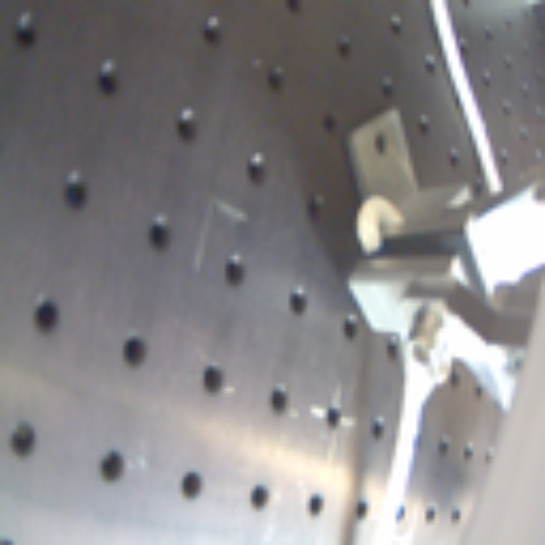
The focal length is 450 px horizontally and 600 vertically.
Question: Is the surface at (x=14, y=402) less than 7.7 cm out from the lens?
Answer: no

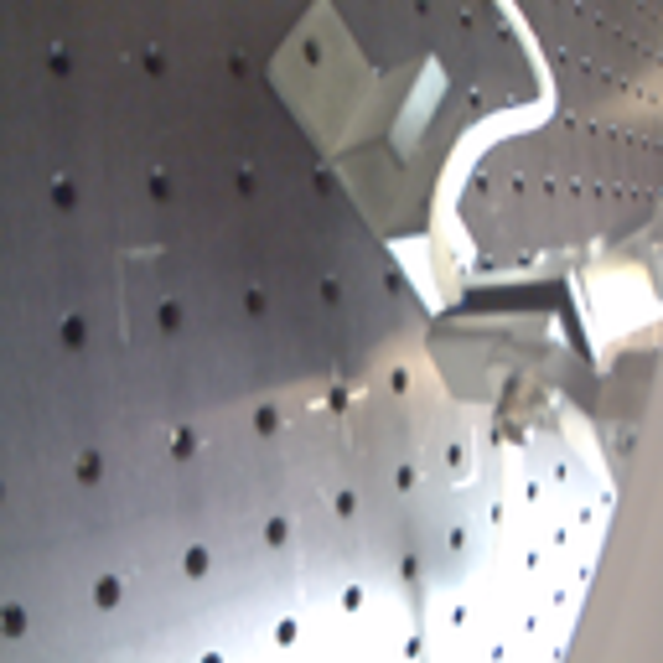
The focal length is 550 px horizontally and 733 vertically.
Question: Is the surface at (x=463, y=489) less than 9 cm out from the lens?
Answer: no

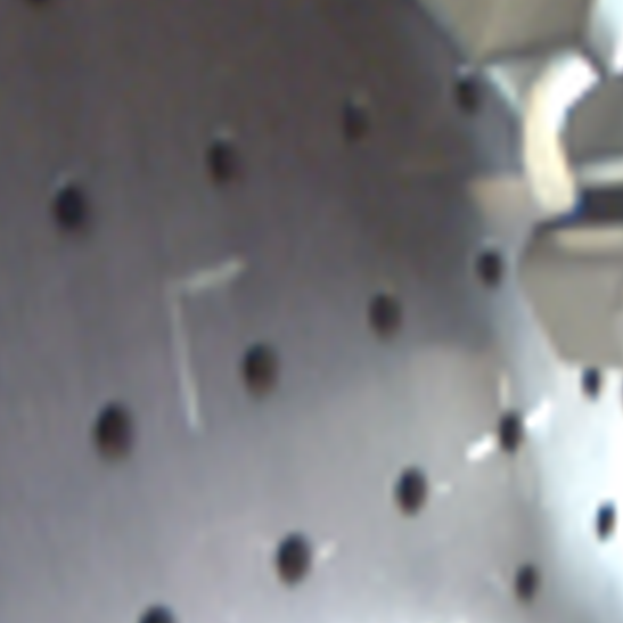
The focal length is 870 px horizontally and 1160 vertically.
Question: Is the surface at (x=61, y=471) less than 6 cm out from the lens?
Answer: no

